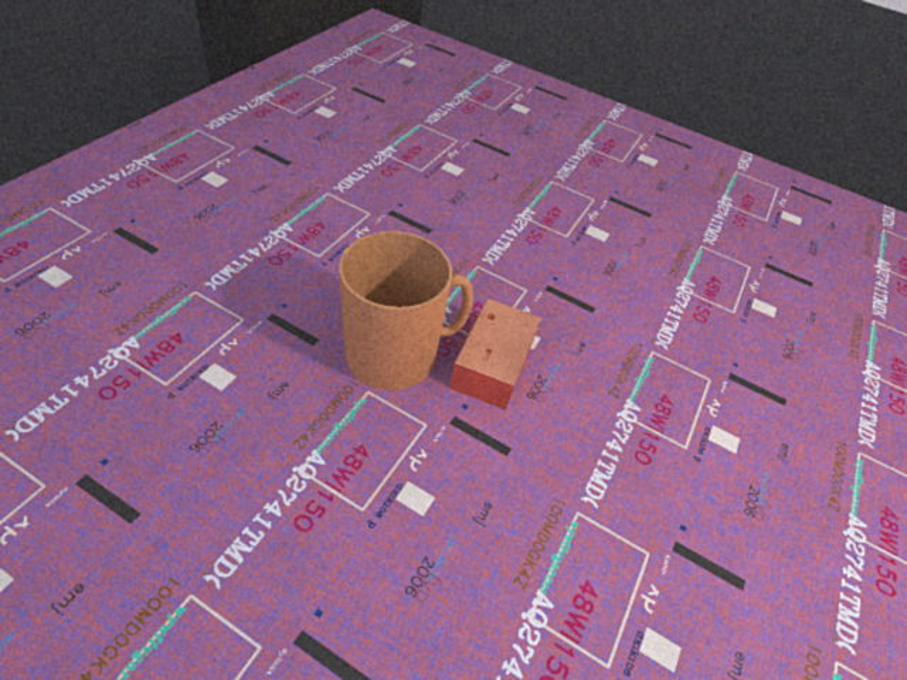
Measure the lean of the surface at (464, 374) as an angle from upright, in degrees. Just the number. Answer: 1
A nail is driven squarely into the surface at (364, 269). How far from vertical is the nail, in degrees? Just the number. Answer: 89
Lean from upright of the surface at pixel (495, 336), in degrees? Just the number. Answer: 90
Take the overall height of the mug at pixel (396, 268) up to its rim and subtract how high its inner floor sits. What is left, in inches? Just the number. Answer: 4.5
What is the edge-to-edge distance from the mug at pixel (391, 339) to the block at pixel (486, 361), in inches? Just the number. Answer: 0.3
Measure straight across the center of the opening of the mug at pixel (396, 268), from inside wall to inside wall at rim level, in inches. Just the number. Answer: 3.6
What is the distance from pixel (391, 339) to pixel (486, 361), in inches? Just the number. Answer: 3.9
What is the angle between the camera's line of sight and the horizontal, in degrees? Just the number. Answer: 49
